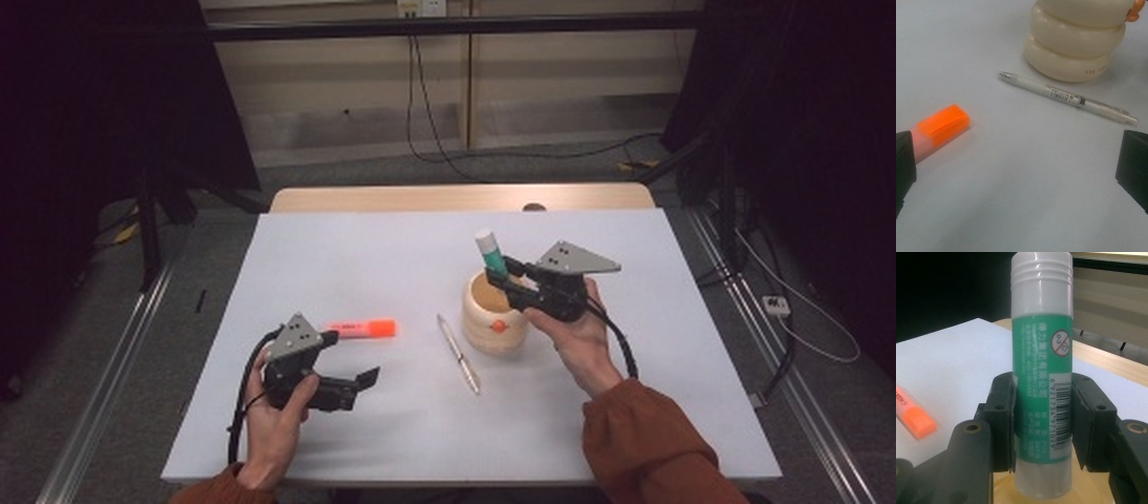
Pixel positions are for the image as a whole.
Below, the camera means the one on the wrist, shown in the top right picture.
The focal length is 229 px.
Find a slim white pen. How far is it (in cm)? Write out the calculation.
Pixel: (1067, 98)
Endpoints: (999, 73), (1137, 121)
Size in pixels = √((1137 - 999)² + (121 - 73)²) = 146 px
Actual size ≈ 14.6 cm
Depth = focal length × actual size / size in pixels = 229 × 14.6 / 146 = 22.9 cm
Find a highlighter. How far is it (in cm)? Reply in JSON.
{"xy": [942, 126], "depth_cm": 18.5}
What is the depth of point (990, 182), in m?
0.172
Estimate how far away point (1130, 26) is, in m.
0.385
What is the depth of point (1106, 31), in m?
0.214
